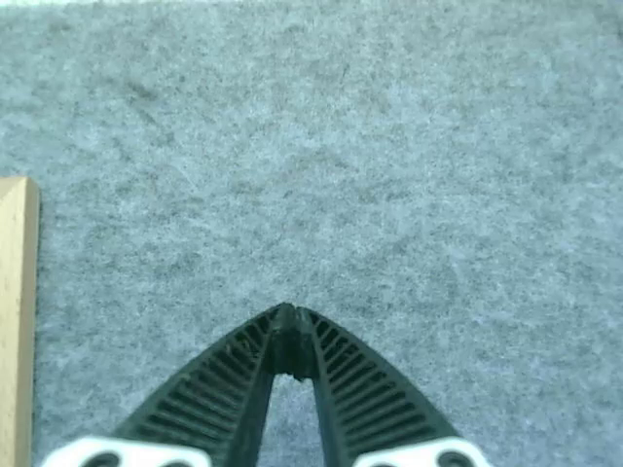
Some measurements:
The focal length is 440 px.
Input: Compute the depth of the point at <484, 425> in camera coordinates.
Output: 14.7 cm
Input: Next, the distance between the point at <245, 353> and the point at <589, 214>.
Output: 14.2 cm
Input: Depth of the point at <133, 192> from the viewer?
Output: 16.8 cm
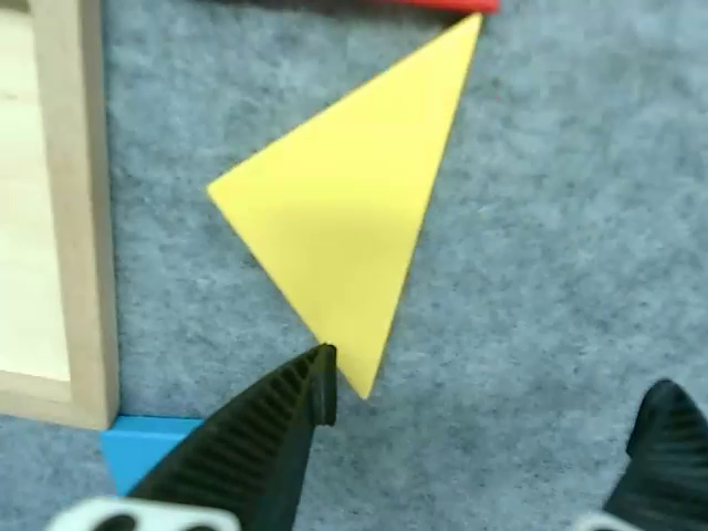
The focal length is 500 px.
Input: Compute the depth of the point at <194, 135> in camera coordinates.
Output: 11.4 cm
Input: Next, the distance between the point at <194, 135> and the point at <347, 240>.
Output: 4.2 cm
Input: Depth of the point at <347, 240> from the viewer?
Output: 11.8 cm
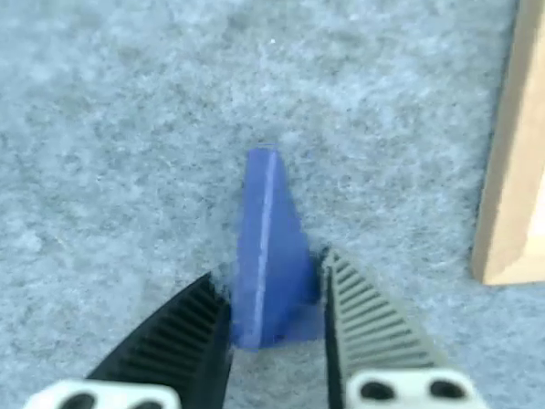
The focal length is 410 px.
Input: Compute the depth of the point at <59, 173> in camera coordinates.
Output: 10.6 cm
Input: Next, the distance between the point at <489, 134> and the point at <124, 301>.
Output: 11.3 cm
Input: Depth of the point at <124, 301> from the viewer?
Output: 12.8 cm
